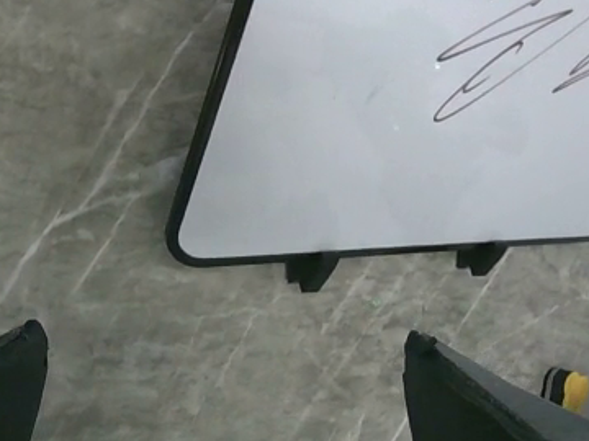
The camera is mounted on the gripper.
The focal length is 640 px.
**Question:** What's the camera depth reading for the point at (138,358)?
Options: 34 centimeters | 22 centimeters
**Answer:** 34 centimeters

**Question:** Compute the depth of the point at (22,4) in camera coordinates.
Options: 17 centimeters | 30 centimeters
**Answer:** 30 centimeters

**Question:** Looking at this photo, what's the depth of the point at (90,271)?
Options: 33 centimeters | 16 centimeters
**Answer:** 33 centimeters

